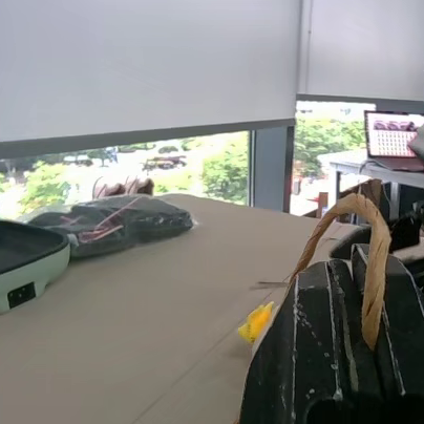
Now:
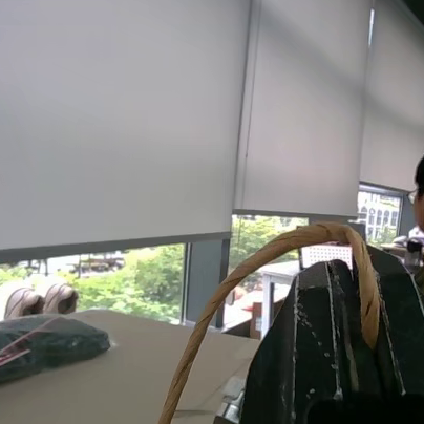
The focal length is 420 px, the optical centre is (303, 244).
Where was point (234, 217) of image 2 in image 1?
[298, 103]
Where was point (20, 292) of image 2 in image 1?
[101, 182]
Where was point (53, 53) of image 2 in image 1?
out of view
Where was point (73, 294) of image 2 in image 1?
[149, 182]
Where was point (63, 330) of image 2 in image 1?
[149, 208]
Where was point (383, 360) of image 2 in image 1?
on the gripper
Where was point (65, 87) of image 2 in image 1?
out of view
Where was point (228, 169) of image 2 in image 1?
[291, 49]
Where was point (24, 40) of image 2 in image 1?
out of view
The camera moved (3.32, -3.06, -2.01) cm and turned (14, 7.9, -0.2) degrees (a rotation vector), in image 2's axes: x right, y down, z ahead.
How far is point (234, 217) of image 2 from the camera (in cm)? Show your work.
Same point in image 1: (298, 103)
Lens distortion: small
With the camera's turn undone = (298, 103) rotated by (-14, -7.9, 0.2) degrees = (241, 210)
Shift in x = 241 - 234 = 7 px, too small to triangulate
Depth by eye ≈ 174.0 cm
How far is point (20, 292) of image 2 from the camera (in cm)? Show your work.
Same point in image 1: (101, 182)
Lens distortion: small
With the camera's turn undone = (101, 182) rotated by (-14, -7.9, 0.2) degrees = (26, 284)
Shift in y = 284 - 292 = -8 px, too small to triangulate
Depth by eye ≈ 100.1 cm
